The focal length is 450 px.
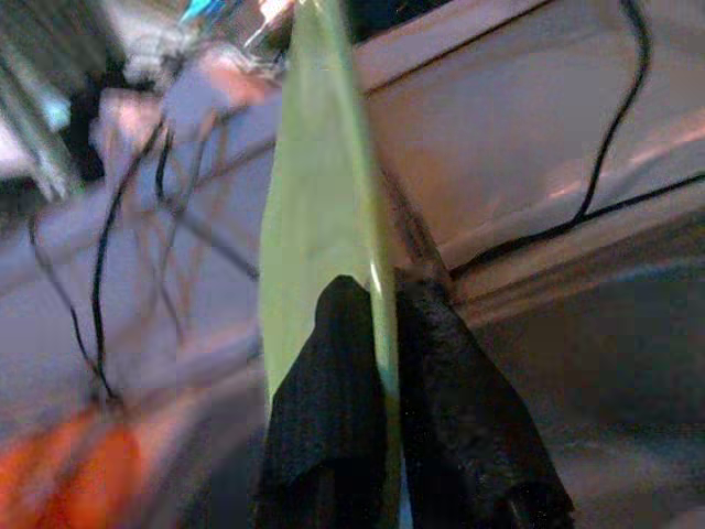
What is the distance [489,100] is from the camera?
0.385 metres

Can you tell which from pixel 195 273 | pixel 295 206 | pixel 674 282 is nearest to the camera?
pixel 295 206

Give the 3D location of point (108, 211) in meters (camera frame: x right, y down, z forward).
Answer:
(-0.229, -0.046, 0.411)

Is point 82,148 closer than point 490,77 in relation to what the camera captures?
No

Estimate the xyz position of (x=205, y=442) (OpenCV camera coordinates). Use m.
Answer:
(-0.126, 0.157, 0.375)

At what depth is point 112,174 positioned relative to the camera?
0.452 meters

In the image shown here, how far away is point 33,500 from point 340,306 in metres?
0.360

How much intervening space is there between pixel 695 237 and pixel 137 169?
0.464m

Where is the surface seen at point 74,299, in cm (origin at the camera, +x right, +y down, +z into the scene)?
(-28.6, 4.0, 44.9)

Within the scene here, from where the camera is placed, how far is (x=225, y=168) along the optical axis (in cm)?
40.2

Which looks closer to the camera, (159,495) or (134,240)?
(159,495)

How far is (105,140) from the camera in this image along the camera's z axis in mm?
451

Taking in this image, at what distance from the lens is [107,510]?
1.068 ft

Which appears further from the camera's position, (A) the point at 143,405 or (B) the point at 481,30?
(A) the point at 143,405

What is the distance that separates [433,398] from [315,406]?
0.016 metres

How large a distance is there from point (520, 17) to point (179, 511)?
0.465 meters

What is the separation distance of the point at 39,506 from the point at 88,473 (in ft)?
0.115

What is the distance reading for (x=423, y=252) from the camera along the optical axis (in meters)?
0.382

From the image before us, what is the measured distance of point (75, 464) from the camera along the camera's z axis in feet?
1.046

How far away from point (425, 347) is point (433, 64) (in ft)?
1.204

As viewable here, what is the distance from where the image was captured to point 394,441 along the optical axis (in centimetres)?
6.6

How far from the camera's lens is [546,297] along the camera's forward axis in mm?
348

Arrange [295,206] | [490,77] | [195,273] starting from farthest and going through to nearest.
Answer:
[195,273], [490,77], [295,206]
